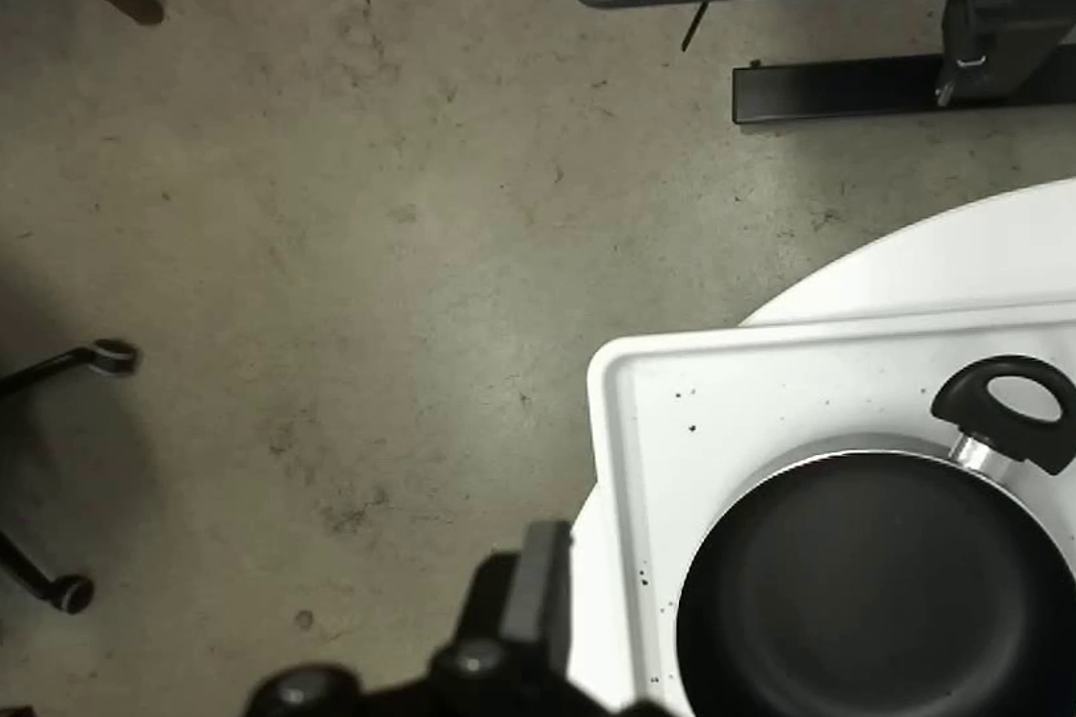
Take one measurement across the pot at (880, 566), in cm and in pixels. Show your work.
Real size ≈ 24.0 cm
Edges: (691, 568), (1067, 564)
Apparent size = sqrt((1067 - 691)^2 + (568 - 564)^2) = 376 px
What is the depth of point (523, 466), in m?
1.671
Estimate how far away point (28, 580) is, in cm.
184.1
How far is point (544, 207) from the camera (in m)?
1.560
